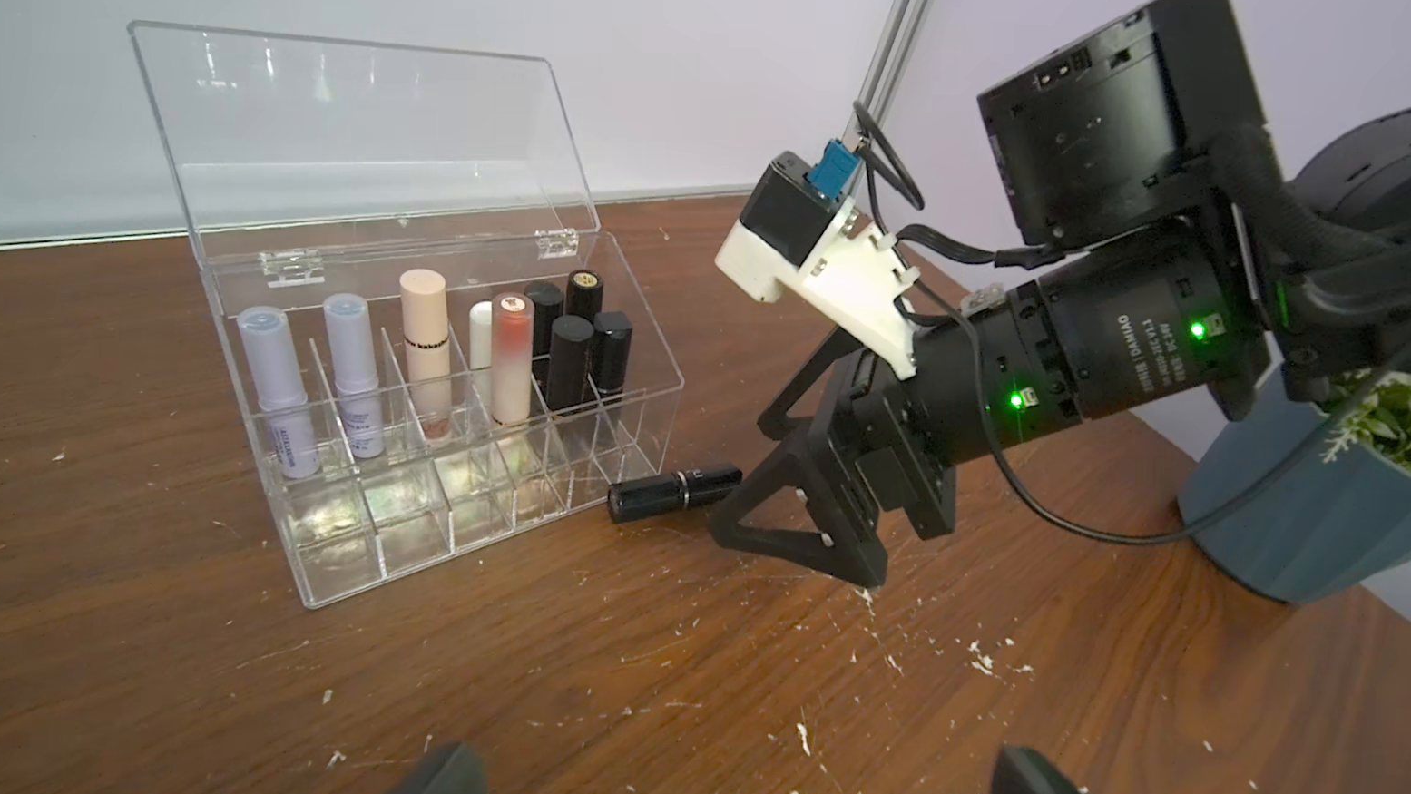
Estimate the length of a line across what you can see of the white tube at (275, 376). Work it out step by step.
Real span ≈ 8.1 cm
Opposite edges: (258, 306), (301, 478)
Span in pixels = sqrt((301 - 258)^2 + (478 - 306)^2) = 177 px
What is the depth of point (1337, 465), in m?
0.37
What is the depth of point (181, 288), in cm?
36.6
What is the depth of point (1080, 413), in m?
0.22
